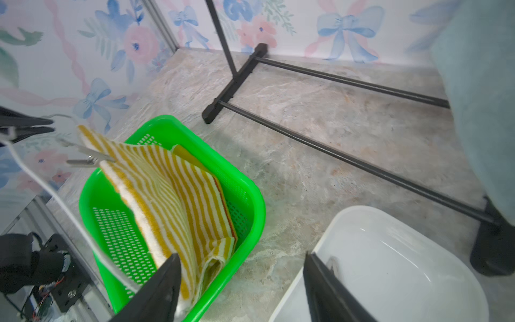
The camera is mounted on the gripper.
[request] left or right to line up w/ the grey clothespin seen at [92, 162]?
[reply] Left
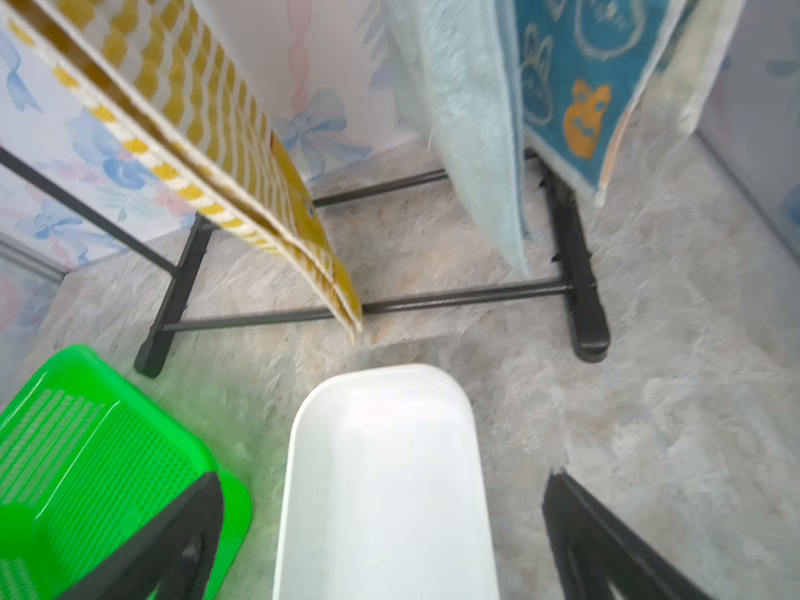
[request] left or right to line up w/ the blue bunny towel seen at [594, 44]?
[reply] Right
